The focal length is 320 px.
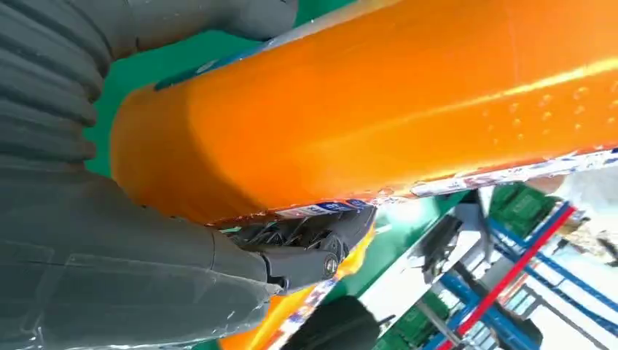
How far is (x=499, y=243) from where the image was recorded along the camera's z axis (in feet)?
8.491

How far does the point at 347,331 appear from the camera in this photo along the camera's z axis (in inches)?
22.85

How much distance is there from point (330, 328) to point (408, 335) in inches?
81.55

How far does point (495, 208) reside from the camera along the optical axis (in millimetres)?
2548

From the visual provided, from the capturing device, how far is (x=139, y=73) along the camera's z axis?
0.687 ft

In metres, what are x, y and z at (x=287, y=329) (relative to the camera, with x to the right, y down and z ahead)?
(-0.028, 0.207, 0.425)

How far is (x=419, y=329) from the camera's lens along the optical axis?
230.4cm

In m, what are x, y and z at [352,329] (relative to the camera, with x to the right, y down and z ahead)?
(0.082, 0.285, 0.587)

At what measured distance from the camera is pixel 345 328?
1.905ft

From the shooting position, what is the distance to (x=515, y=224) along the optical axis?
2.467 meters

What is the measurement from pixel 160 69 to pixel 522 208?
9.426 ft

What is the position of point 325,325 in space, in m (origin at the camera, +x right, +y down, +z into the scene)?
(0.031, 0.272, 0.576)

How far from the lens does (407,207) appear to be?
0.610 m

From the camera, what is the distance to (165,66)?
21.7cm
